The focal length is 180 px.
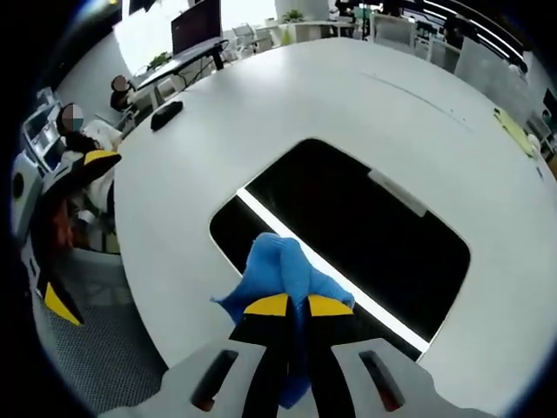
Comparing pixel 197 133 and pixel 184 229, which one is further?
pixel 197 133

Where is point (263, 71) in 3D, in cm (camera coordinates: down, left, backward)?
(-36.6, 6.9, -37.1)

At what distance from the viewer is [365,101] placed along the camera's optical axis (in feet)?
0.809

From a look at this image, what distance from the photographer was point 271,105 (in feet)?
0.871

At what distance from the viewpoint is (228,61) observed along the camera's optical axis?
3.111 m

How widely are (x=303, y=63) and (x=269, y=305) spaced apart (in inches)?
21.22

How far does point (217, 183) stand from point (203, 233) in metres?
0.063

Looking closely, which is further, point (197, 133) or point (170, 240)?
point (197, 133)

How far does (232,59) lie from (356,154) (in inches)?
191.97

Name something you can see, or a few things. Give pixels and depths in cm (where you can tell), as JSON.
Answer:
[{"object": "seated person", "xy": [91, 136]}, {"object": "white round table", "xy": [287, 104], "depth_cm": 26.0}]

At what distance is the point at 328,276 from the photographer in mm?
121

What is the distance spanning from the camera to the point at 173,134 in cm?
28.5

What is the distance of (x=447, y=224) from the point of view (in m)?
0.136

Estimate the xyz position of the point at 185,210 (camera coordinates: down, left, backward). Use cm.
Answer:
(-0.3, 12.1, -19.0)

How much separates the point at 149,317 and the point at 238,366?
178 mm

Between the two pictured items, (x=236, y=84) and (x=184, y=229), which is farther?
(x=236, y=84)

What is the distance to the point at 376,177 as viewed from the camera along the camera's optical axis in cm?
16.8

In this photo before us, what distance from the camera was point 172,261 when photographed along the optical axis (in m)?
0.162
